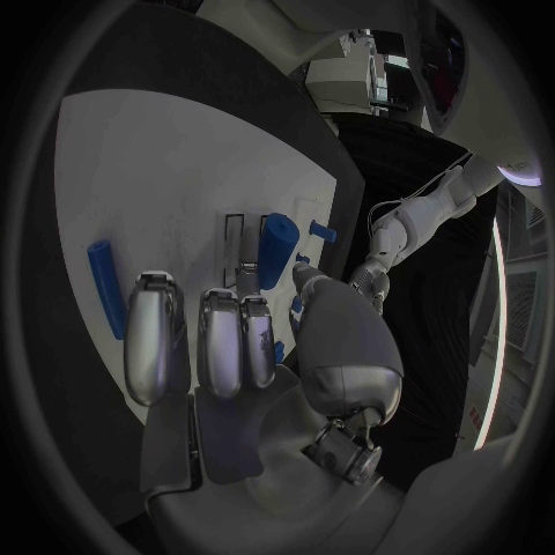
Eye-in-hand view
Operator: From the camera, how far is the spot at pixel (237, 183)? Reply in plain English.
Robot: Seen from the camera, the spot at pixel (237, 183) lies at a depth of 0.125 meters.
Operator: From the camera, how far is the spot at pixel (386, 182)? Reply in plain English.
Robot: Seen from the camera, the spot at pixel (386, 182) lies at a depth of 0.990 meters.
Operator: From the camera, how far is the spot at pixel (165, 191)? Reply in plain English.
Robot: Seen from the camera, the spot at pixel (165, 191) lies at a depth of 0.082 meters.
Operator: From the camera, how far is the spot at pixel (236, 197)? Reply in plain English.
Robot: Seen from the camera, the spot at pixel (236, 197) lies at a depth of 0.129 meters.
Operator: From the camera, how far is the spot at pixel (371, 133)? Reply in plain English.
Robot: Seen from the camera, the spot at pixel (371, 133) lies at a depth of 0.980 meters.
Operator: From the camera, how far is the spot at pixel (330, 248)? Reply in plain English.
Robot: Seen from the camera, the spot at pixel (330, 248) lies at a depth of 0.386 meters.
